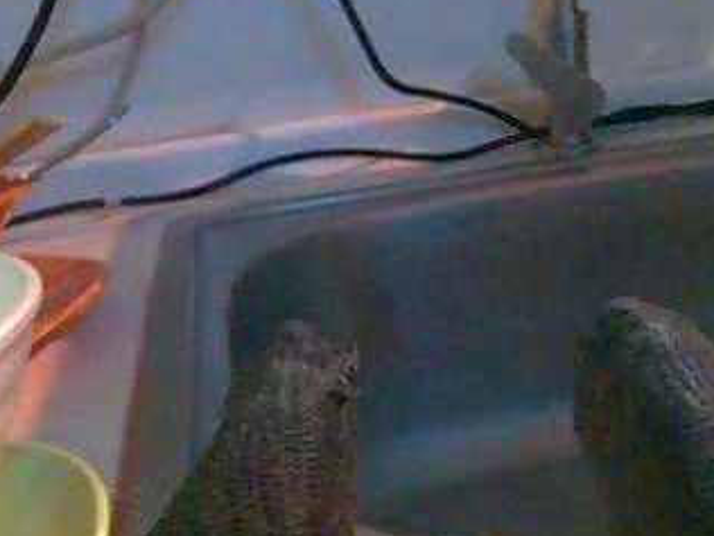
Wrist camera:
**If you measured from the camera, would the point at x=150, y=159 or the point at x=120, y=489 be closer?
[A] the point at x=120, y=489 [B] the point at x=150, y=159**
[A] the point at x=120, y=489

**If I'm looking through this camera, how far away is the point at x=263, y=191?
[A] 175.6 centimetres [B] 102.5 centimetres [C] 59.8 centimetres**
[C] 59.8 centimetres

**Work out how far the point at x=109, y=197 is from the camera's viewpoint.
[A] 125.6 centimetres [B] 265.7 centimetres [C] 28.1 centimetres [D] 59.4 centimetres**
[D] 59.4 centimetres

